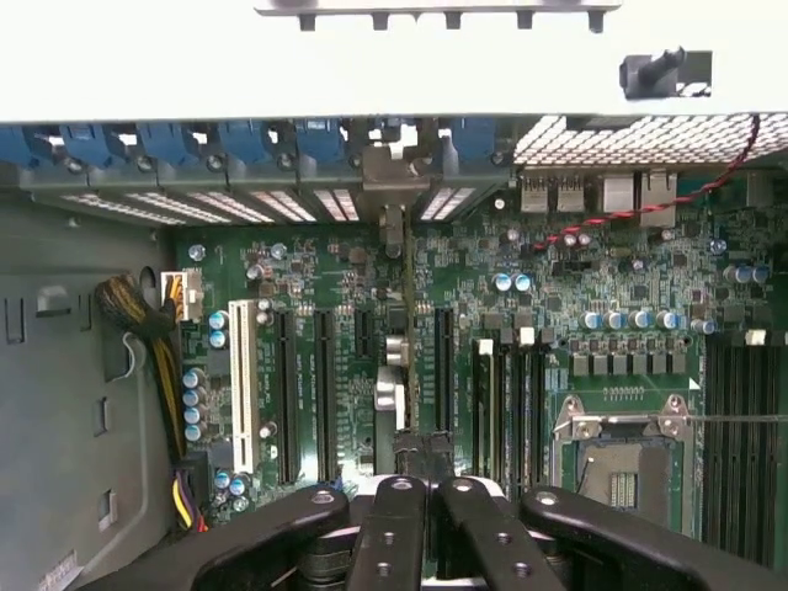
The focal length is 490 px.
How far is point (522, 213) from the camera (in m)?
0.248
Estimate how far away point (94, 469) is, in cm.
18.7
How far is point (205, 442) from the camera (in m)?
0.251
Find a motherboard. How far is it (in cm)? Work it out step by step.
Pixel: (579, 362)
Endpoints: (185, 371), (777, 371)
Apparent size = 777 - 185 = 592 px
True size: about 30.9 cm
Depth = focal length * true size / apparent size = 490 * 30.9 / 592 = 25.6 cm
